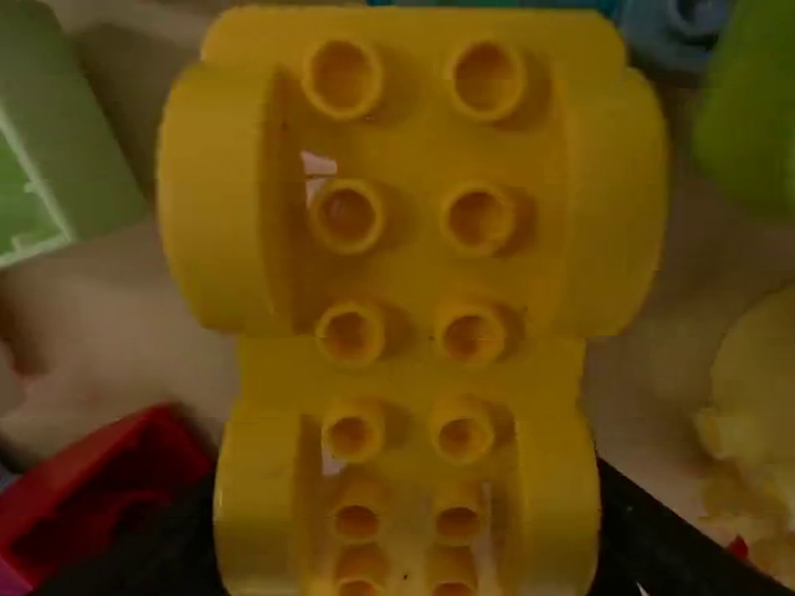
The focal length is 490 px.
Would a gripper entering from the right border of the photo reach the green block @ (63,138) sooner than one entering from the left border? no
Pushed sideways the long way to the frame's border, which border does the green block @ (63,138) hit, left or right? right
